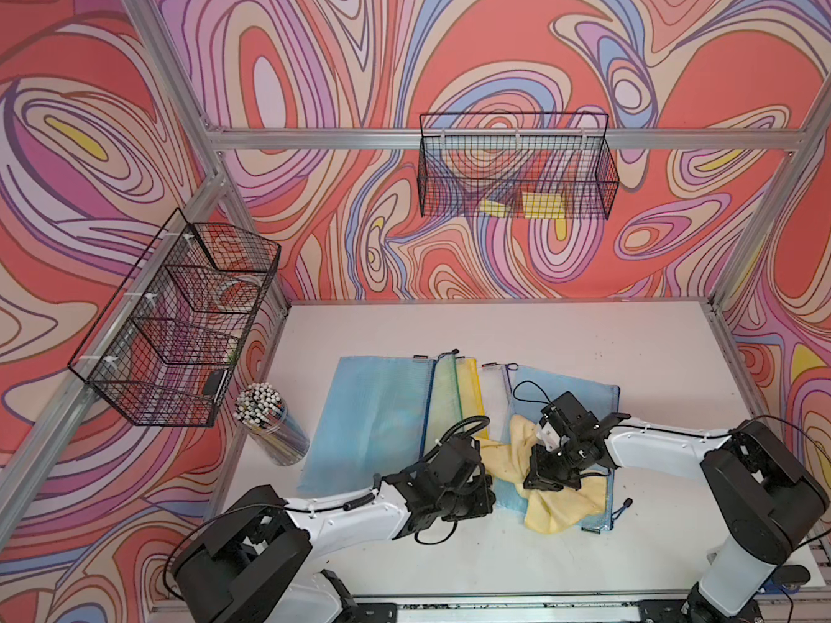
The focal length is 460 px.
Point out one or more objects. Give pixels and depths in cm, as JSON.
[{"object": "clear pencil holder cup", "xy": [261, 409], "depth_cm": 80.9}, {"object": "blue document bag", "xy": [373, 415], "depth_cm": 101.3}, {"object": "yellow sponge in basket", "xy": [544, 204], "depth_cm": 93.2}]
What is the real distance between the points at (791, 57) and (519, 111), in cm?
49.4
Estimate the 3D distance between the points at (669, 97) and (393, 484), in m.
0.87
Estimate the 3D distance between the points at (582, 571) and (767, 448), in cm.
45.5
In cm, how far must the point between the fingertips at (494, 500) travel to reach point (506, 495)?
3.3
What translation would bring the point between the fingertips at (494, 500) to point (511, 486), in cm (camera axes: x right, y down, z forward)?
3.5, -1.7, 3.3
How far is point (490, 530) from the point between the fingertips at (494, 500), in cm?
5.6
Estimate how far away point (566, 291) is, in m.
1.25
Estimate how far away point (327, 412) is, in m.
1.01
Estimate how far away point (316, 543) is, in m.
0.47
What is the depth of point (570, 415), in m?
0.76
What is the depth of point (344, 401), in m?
1.03
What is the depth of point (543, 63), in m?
0.85
